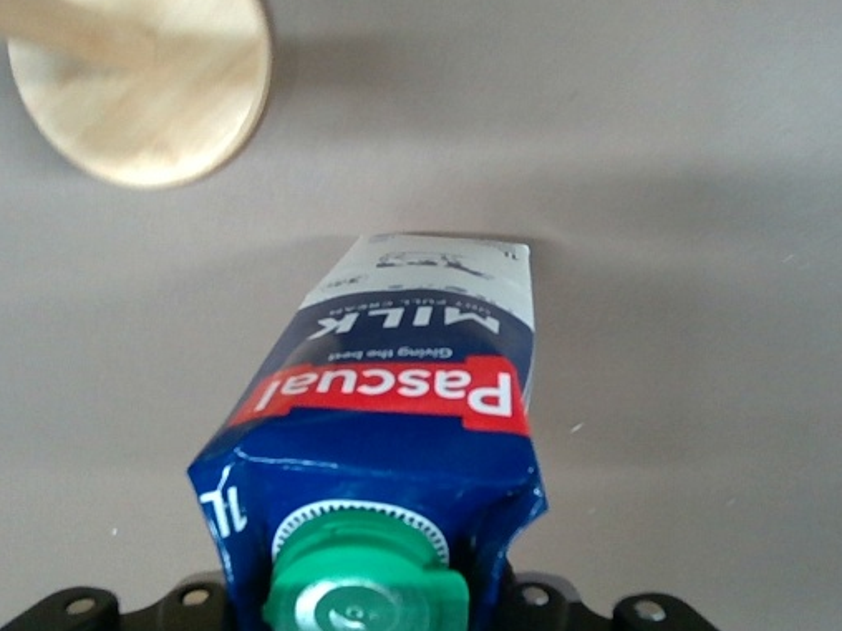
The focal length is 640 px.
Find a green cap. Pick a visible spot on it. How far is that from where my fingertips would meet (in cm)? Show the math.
Where the fingertips would meet: pixel (387, 567), depth: about 16.4 cm
Green cap: pixel (365, 600), depth: about 10.2 cm
Ahead = object depth - fingertip depth = 10.2 - 16.4 = -6.2 cm
Right of the fingertips: about 0.0 cm
Down from the fingertips: about -1.8 cm
Distance = sqrt(ahead^2 + right^2 + down^2) = sqrt((-6.2)^2 + 0.0^2 + (-1.8)^2) = 6.5 cm
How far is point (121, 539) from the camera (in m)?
0.378
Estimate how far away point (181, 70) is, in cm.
30.0
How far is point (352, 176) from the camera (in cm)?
31.9
